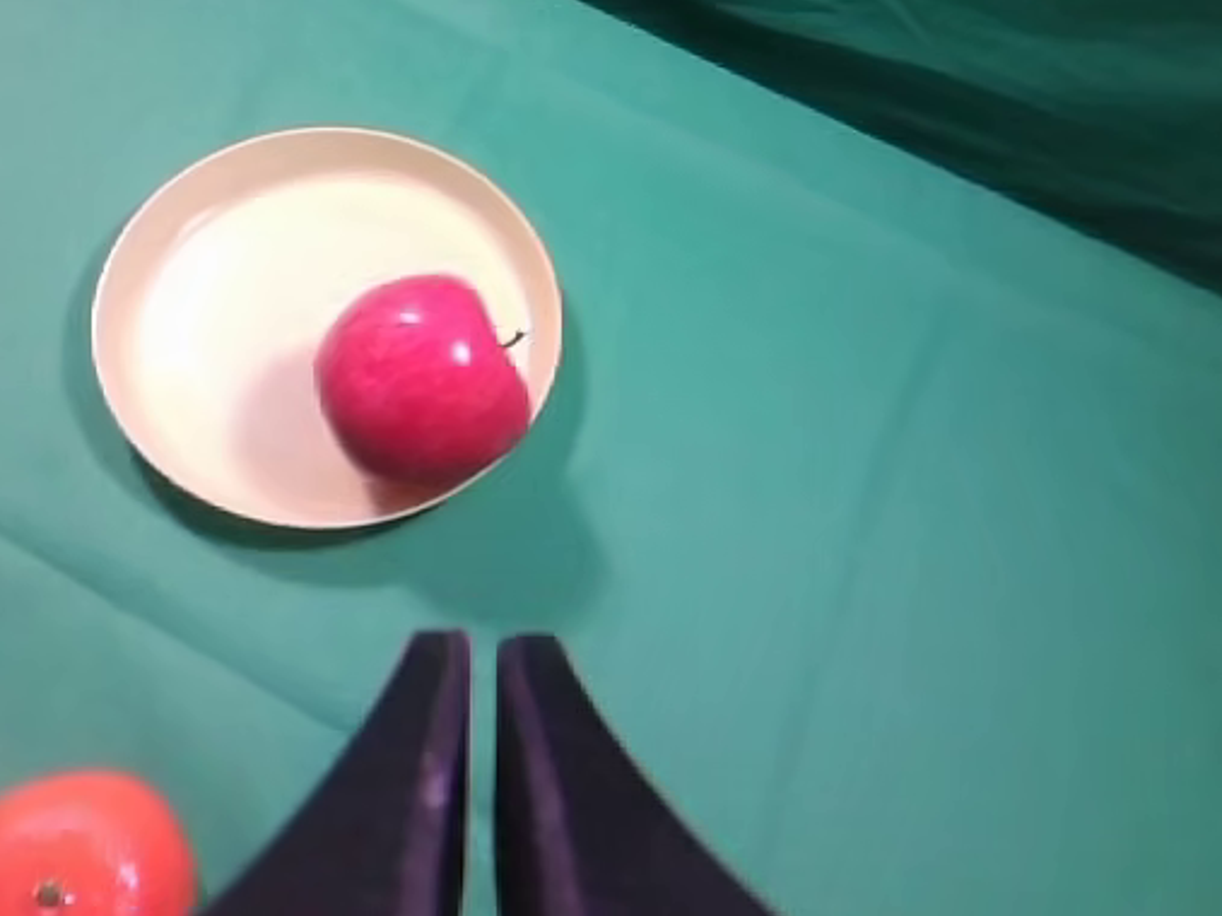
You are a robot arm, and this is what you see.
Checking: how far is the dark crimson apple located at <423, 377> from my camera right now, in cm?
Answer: 40.3 centimeters
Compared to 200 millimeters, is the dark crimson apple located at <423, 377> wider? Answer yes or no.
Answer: No
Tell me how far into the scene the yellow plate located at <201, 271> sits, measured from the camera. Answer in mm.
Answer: 495 millimeters
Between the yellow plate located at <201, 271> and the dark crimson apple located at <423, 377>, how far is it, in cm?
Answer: 14.1 centimeters
